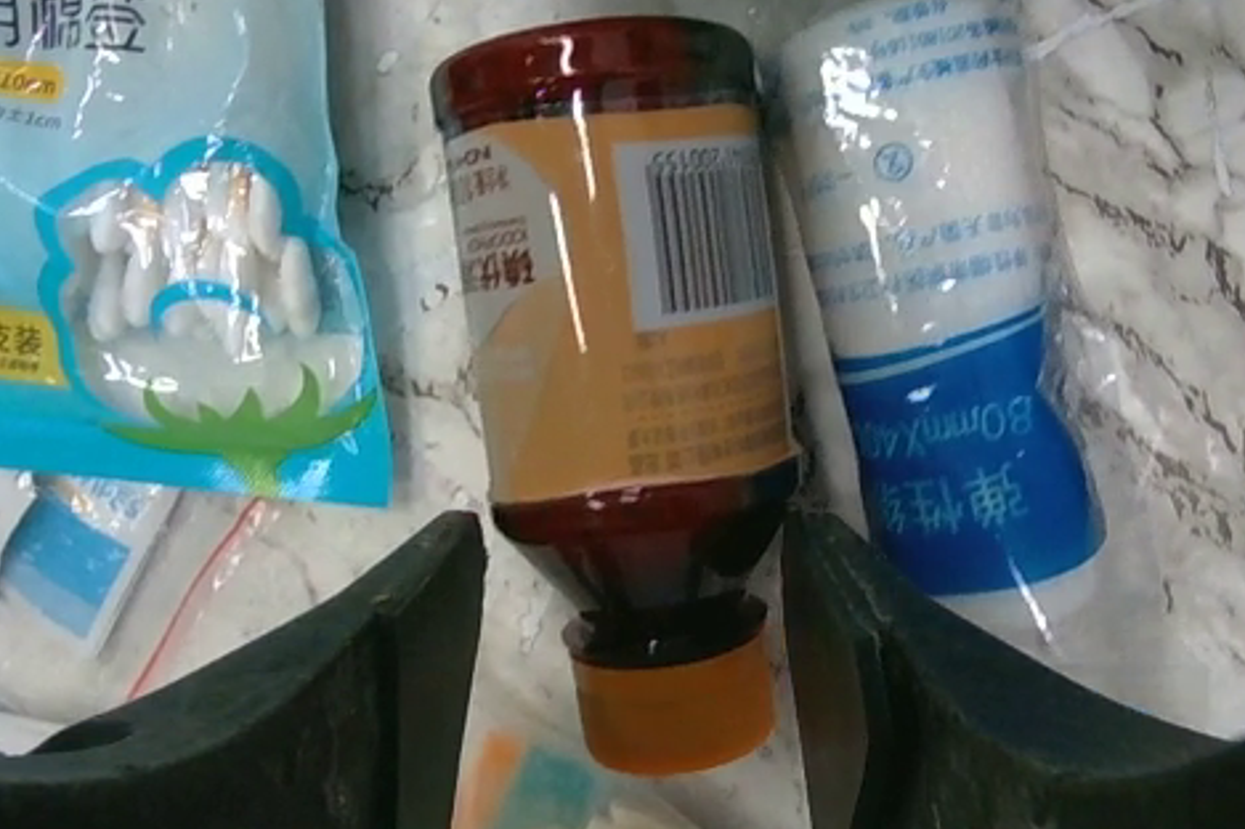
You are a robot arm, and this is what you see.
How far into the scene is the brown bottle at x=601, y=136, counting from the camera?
approx. 12.6 cm
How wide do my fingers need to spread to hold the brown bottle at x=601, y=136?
approx. 3.9 cm
